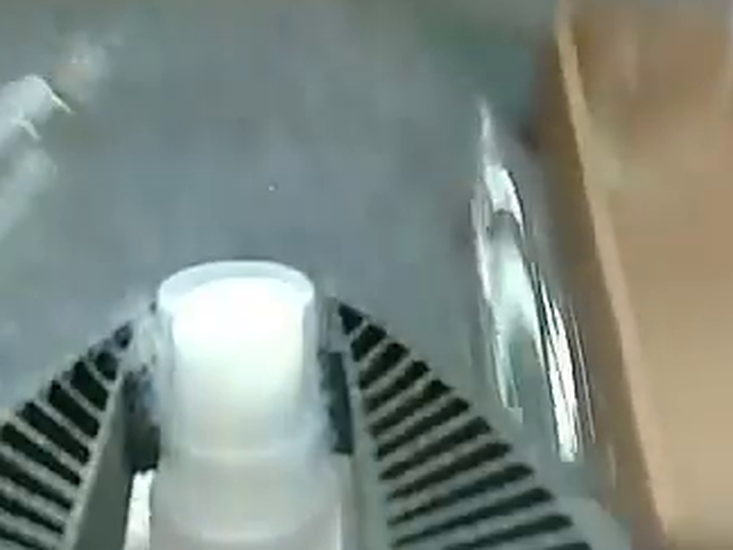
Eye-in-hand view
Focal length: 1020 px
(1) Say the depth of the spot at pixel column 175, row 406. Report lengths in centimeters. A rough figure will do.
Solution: 12 centimeters
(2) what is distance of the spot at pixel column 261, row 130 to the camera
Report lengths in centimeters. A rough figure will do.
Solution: 34 centimeters
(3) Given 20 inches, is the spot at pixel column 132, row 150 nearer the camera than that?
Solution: Yep
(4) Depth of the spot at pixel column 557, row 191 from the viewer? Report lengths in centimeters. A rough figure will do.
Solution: 32 centimeters
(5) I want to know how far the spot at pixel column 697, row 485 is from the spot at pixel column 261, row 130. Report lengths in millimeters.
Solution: 168 millimeters
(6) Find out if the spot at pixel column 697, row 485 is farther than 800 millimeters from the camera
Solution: Nope
